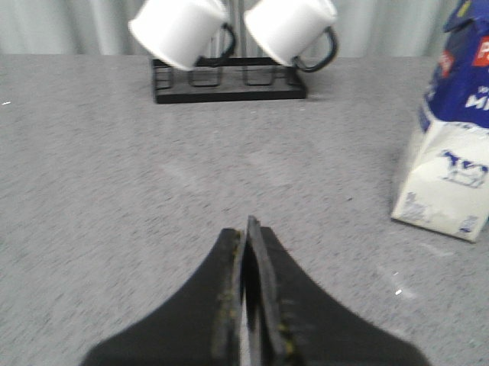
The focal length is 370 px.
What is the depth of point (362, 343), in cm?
6.0
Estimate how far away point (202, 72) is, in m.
0.61
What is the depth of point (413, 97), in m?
0.58
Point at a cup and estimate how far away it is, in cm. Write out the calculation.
Pixel: (284, 27)
Endpoints: (252, 36), (335, 36)
Apparent size = 335 - 252 = 83 px
Actual size ≈ 10.6 cm
Depth = focal length × actual size / apparent size = 370 × 10.6 / 83 = 47.3 cm
